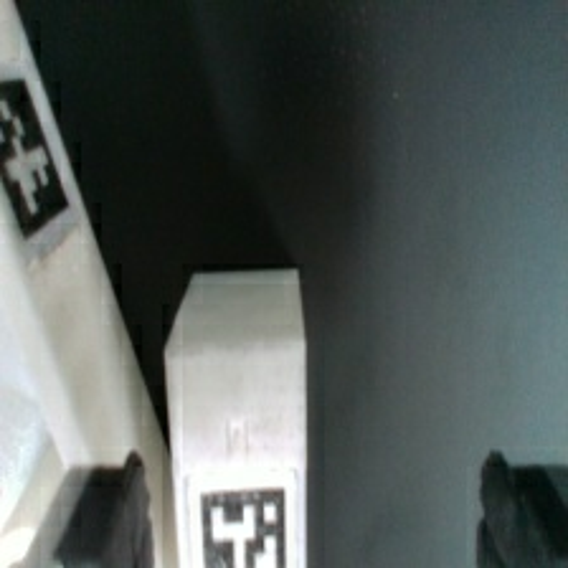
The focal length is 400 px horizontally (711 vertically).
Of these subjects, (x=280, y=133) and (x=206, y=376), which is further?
(x=280, y=133)

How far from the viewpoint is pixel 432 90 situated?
108mm

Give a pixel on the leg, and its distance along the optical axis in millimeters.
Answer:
(242, 422), 89 millimeters

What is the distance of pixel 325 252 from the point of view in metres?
0.114

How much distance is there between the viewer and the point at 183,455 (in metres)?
0.091

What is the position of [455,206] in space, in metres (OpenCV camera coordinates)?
(0.047, -0.012, 0.113)

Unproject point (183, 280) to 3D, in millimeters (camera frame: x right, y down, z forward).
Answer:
(-30, 0, 114)

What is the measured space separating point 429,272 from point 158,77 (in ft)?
0.266

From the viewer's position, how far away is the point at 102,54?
4.07 inches

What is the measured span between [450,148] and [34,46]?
0.362 feet

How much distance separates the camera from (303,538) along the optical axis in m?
0.096

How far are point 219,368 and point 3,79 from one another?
0.061 m

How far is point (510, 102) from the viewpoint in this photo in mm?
109

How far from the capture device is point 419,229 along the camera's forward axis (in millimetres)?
114

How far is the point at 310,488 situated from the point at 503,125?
82 millimetres

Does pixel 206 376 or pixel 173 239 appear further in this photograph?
pixel 173 239

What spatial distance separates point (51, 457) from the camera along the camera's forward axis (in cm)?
12.0
